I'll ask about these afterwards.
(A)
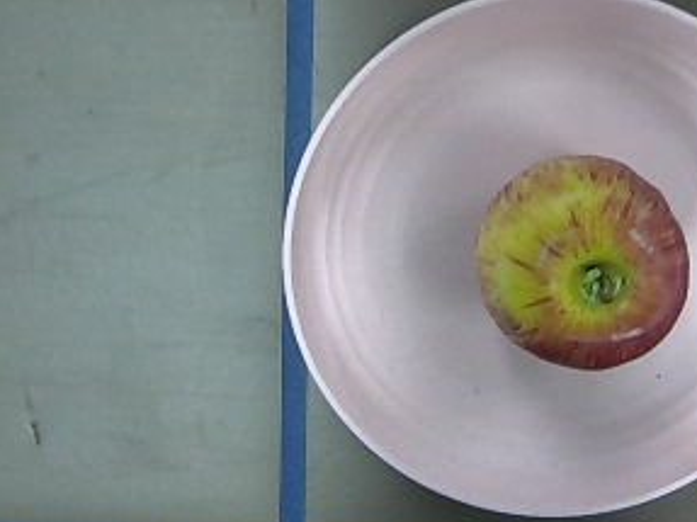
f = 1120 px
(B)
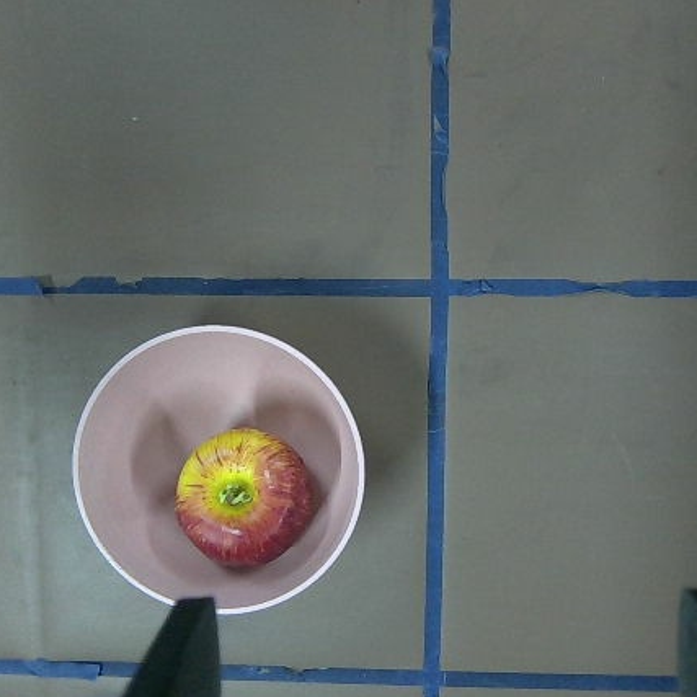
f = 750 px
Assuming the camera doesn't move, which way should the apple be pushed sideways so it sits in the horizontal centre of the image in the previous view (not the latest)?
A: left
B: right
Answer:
A
